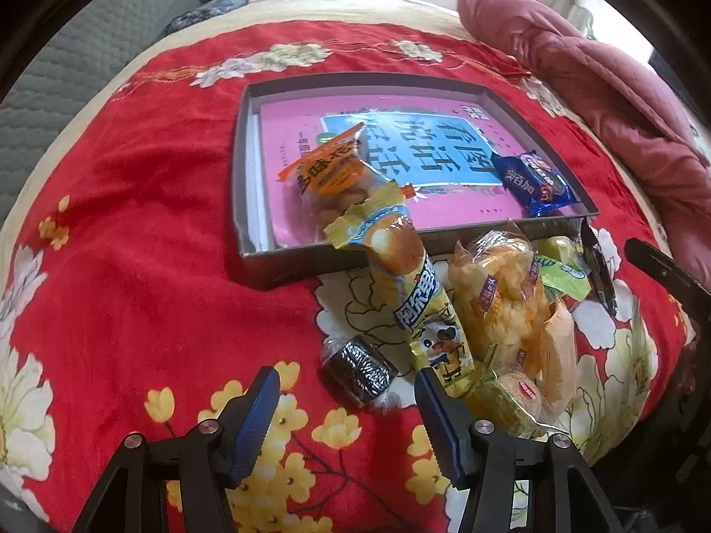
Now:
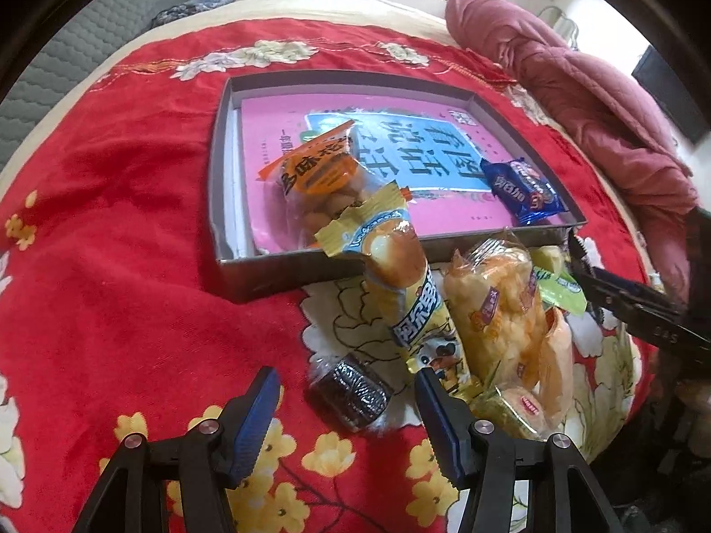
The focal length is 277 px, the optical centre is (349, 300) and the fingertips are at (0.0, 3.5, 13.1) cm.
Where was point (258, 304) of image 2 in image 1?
[277, 292]
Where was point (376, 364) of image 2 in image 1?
[384, 347]
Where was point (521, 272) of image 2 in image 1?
[521, 262]
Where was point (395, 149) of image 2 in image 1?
[407, 147]
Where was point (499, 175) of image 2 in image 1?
[510, 168]
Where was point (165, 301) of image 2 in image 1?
[193, 291]
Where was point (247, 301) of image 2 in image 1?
[267, 289]
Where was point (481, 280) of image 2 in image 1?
[480, 269]
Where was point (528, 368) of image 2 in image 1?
[530, 355]
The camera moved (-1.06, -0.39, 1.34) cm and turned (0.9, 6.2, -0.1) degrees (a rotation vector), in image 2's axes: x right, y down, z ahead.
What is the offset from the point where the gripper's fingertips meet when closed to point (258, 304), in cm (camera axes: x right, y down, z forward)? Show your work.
Match in image 1: (277, 292)
Lens distortion: too large to triangulate
Estimated depth: about 12.5 cm
Right of the camera: about -4.3 cm
Down from the camera: about 0.2 cm
Offset = (right, down, depth) - fingertips = (-4.3, 0.2, 12.5) - (0.0, 3.5, 13.1) = (-4.3, -3.3, -0.6) cm
Between the fingers? no
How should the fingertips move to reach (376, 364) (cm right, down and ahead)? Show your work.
Match in image 1: (384, 347)
Lens distortion: small
With the camera's turn undone = (384, 347) rotated by (-0.9, -6.2, 0.1) degrees = (354, 351)
Disparity in x = 354 - 376 = -22 px
Pixels from centre = 354 - 349 = 5 px
Depth = (focal length * move right - pixels from centre * move ahead) / disparity = (277 * (-1.06) - 5 * 1.34) / (-22) = (-293.62 - 6.7) / (-22) = -300.32 / (-22) = 13.7 cm
Right of the camera = (x - centre x) * depth / focal length = (376 - 349) * 13.7 / 277 = 1.3 cm
Down from the camera = (y - centre y) * depth / focal length = (364 - 300) * 13.7 / 277 = 3.2 cm
Offset = (right, down, depth) - fingertips = (1.3, 3.2, 13.7) - (0.0, 3.5, 13.1) = (1.3, -0.3, 0.6) cm
Between the fingers? maybe
